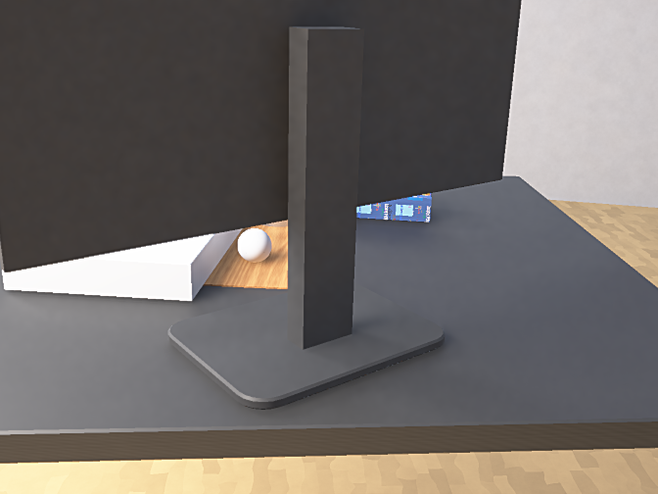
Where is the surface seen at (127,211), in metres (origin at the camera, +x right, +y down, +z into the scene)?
(-0.145, -0.026, 0.527)

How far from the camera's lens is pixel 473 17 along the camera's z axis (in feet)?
2.230

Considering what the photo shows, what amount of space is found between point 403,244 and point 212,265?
0.843 feet

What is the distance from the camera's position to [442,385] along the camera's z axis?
0.599 metres

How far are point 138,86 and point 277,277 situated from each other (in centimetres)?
34.7

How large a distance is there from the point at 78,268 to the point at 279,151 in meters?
0.282

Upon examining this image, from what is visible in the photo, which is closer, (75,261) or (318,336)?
(318,336)

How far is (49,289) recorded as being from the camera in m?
0.757

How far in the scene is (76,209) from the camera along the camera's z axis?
0.505m

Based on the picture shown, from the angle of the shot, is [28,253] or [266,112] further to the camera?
[266,112]

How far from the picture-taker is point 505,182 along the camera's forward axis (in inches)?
49.81

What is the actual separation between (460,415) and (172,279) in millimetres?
333

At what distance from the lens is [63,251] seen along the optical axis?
50.7 centimetres

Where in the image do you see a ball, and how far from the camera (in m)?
(255,245), 0.832 m

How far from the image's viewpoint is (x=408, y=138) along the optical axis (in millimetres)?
674

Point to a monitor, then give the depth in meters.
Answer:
(242, 151), 0.570 meters

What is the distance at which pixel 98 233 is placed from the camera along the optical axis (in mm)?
519

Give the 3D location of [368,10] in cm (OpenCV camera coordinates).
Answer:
(3.3, -19.9, 60.4)

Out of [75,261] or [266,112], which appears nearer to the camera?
[266,112]
